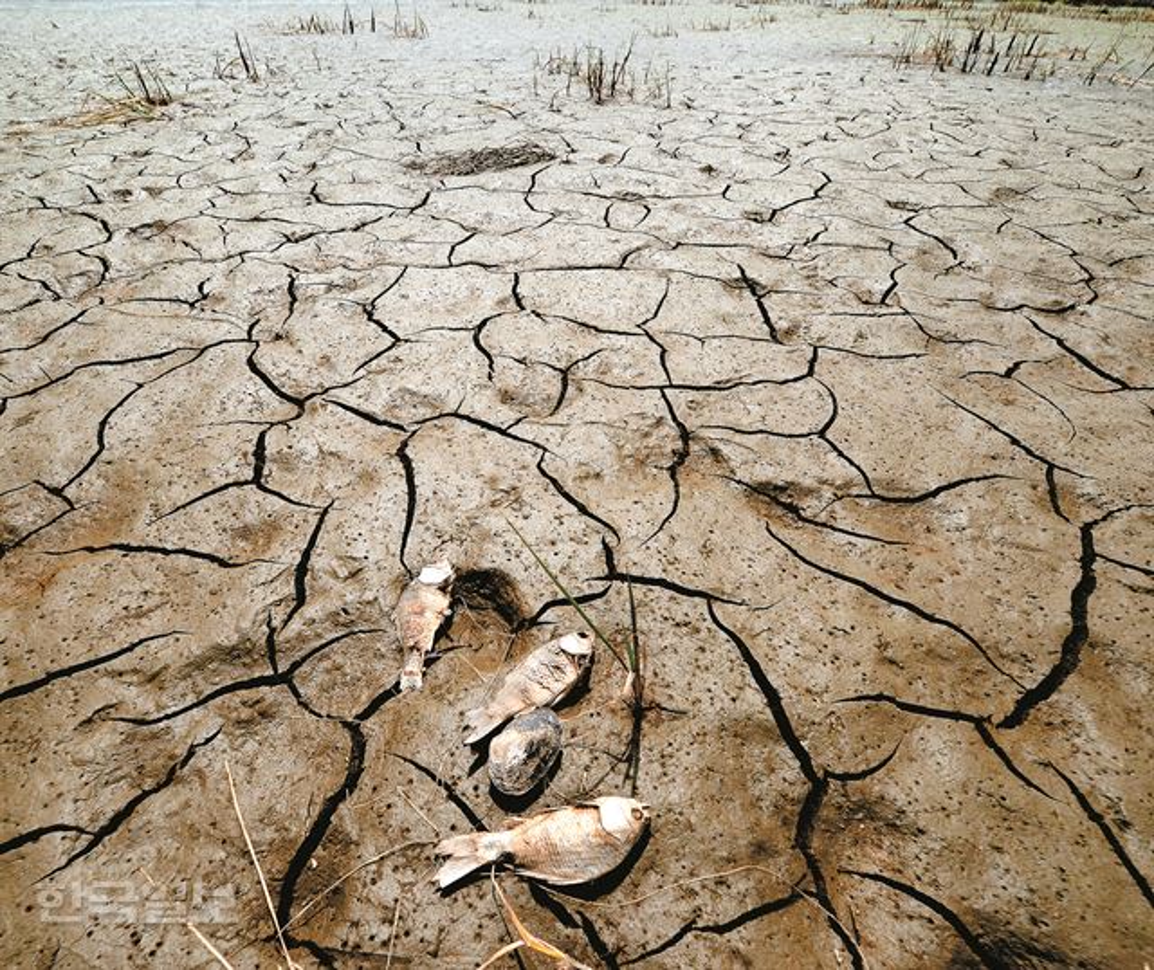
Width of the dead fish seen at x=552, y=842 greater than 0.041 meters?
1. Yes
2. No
1
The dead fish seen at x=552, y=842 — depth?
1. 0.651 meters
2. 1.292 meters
1
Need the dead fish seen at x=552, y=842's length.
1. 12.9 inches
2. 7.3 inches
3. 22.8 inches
2
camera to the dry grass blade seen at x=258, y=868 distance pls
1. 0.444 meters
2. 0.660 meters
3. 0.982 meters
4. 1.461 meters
2
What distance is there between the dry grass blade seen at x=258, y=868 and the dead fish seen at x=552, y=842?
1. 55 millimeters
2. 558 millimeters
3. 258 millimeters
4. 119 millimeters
3
